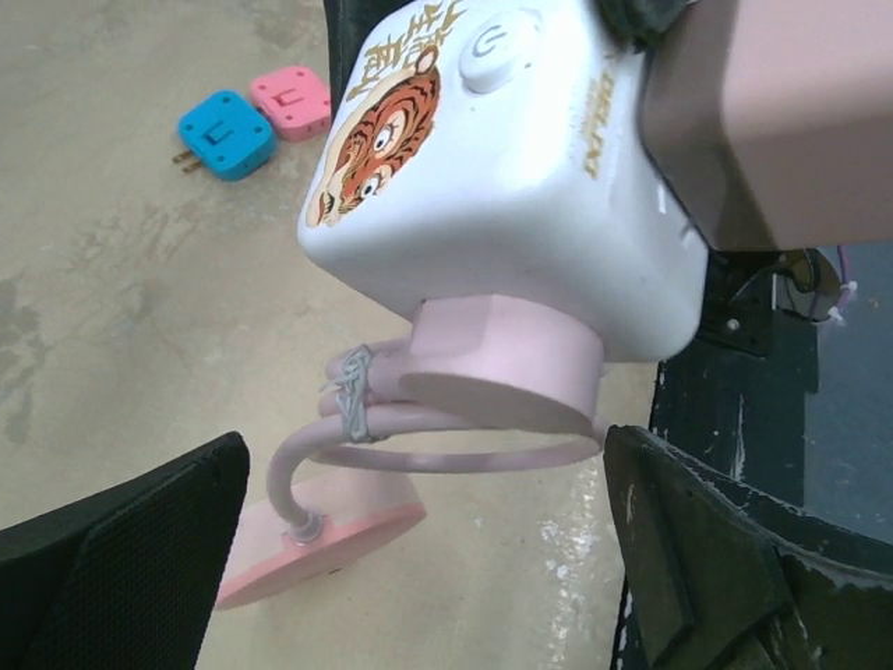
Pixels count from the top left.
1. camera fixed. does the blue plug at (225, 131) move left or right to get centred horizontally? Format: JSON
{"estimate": "right"}
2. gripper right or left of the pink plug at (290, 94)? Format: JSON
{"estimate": "right"}
